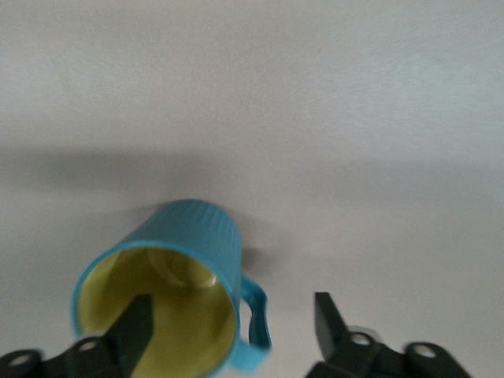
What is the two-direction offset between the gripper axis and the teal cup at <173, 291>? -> Go 4.7 cm left and 2.0 cm down.
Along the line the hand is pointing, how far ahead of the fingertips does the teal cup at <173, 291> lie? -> 5.5 cm or so.
